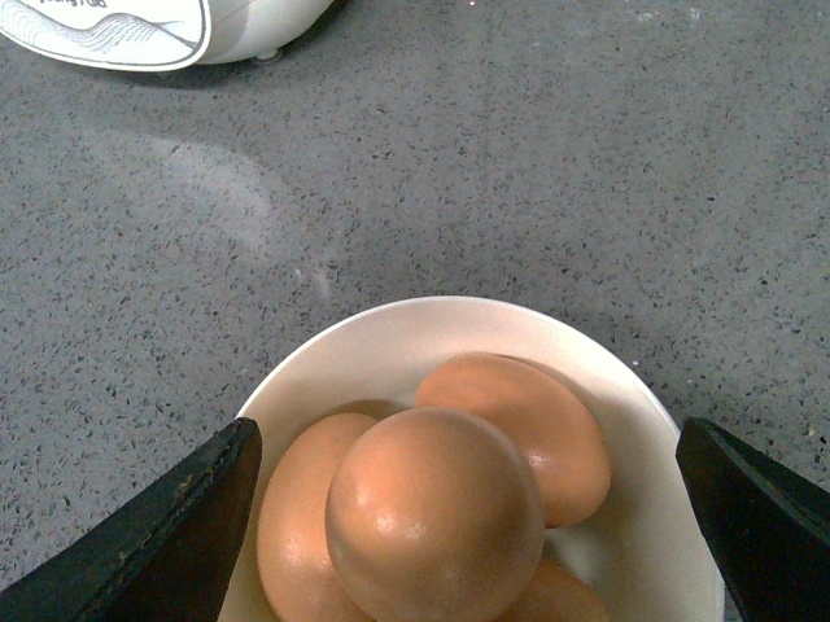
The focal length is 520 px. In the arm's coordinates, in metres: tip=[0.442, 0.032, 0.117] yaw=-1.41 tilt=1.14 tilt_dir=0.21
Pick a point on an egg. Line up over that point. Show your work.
Egg: at (436, 517)
Going straight down, the gripper lands at: (456, 433)
Gap right in the picture ≈ -0.004 m
Gap up in the picture ≈ -0.019 m
Picture right, in the arm's axes = (cos(yaw), sin(yaw)) = (cos(-1.41), sin(-1.41)) = (0.160, -0.987)
Picture up, in the arm's axes = (-sin(yaw), cos(yaw)) = (0.987, 0.160)
Move = gap right × picture right + gap up × picture up = -0.004 × (0.160, -0.987) + (-0.019) × (0.987, 0.160) = (-0.019, 0.001) m
New position = tip + move = (0.442, 0.032) + (-0.019, 0.001) = (0.423, 0.033) m
Length of the move = √((-0.019)² + 0.001²) = 0.019 m
Already lined up (within 0.02 m)? 0.019 < 0.02, so yes
